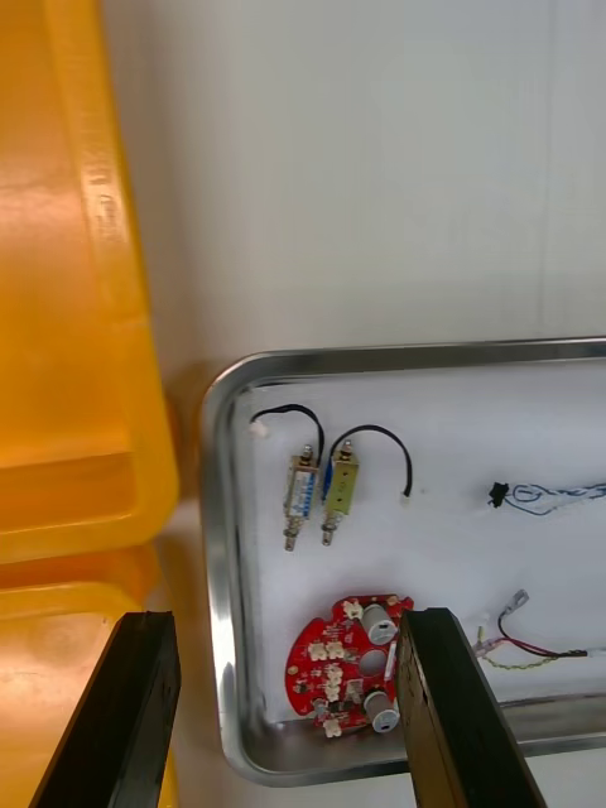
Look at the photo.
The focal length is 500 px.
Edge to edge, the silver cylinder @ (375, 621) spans 15 mm.
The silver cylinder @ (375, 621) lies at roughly 271 mm from the camera.
